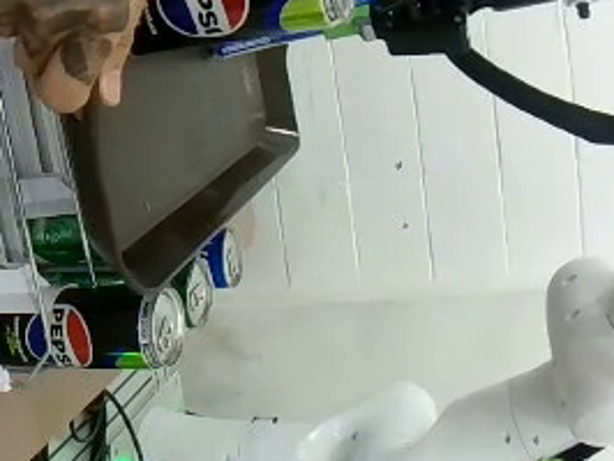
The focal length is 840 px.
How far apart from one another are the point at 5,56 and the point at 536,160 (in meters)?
1.526

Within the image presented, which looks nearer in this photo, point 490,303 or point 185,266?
point 185,266

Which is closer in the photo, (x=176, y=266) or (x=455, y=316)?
(x=176, y=266)

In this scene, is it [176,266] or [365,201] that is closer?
[176,266]

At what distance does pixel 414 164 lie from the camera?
6.582ft

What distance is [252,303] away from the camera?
219.7 cm

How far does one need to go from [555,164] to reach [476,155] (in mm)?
188

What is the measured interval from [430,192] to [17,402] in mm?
1513

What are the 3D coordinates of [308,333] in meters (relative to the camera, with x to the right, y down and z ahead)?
(0.006, 0.266, 2.165)

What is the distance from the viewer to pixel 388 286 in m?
2.084

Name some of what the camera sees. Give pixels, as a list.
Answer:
- tray (195, 155)

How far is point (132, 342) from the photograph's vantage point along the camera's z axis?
1.685ft

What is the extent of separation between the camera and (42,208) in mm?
597

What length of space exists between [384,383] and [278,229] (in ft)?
1.576

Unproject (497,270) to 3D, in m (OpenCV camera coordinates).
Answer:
(0.463, 0.097, 1.993)

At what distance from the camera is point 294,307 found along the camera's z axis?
7.100 ft

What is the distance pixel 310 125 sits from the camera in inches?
81.08

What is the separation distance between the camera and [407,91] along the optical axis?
6.466 feet
